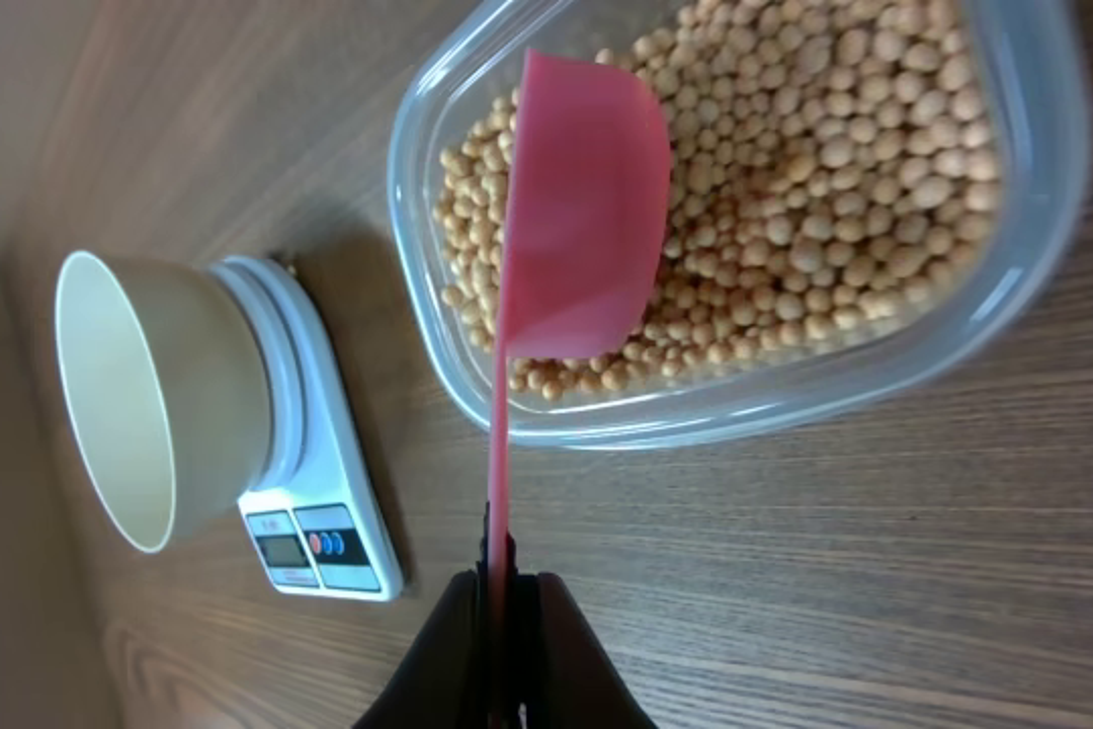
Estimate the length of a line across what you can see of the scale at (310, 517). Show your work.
Real size ≈ 21.2 cm
Edge pixels: (232, 258), (337, 597)
Size in the image = √((337 - 232)² + (597 - 258)²) = 355 px
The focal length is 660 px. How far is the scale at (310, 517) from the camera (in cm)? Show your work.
Depth = focal length · real size / size in the image = 660 · 21.2 / 355 = 39.4 cm
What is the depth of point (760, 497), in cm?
21.8
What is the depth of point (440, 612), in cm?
7.8
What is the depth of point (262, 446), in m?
0.353
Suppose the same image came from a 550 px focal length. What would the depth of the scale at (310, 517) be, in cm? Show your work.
Depth = focal length · real size / size in the image = 550 · 21.2 / 355 = 32.8 cm
